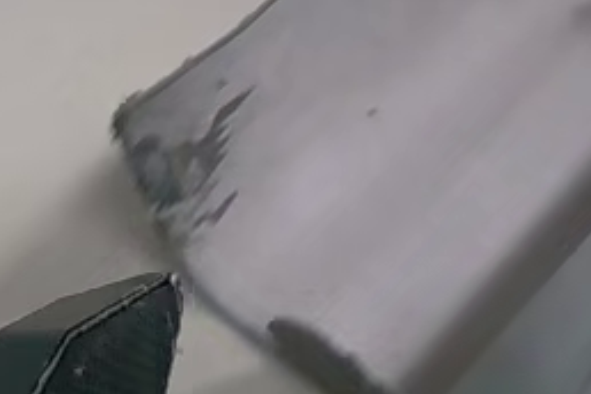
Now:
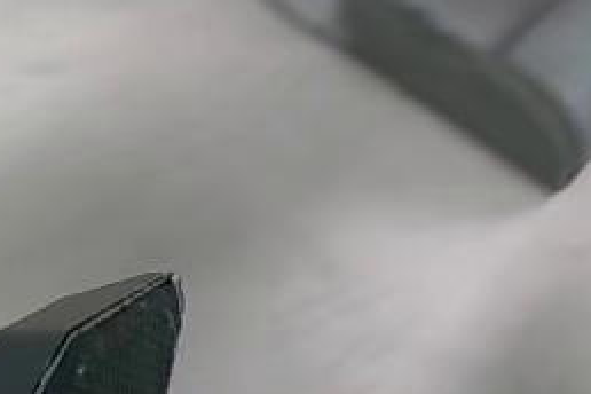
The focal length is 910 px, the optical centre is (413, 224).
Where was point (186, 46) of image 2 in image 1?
hidden
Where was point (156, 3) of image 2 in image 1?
hidden
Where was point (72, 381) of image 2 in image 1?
on the gripper
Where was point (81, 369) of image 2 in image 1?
on the gripper
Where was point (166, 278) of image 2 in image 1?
on the gripper
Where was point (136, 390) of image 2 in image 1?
on the gripper
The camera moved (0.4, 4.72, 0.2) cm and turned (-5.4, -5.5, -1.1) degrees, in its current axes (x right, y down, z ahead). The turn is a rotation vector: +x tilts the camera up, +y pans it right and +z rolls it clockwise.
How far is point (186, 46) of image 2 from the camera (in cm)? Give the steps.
Match in image 1: hidden, so can't triangulate
Depth by eye ≈ 20.2 cm
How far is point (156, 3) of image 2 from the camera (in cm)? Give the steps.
Match in image 1: hidden, so can't triangulate
Depth by eye ≈ 20.9 cm
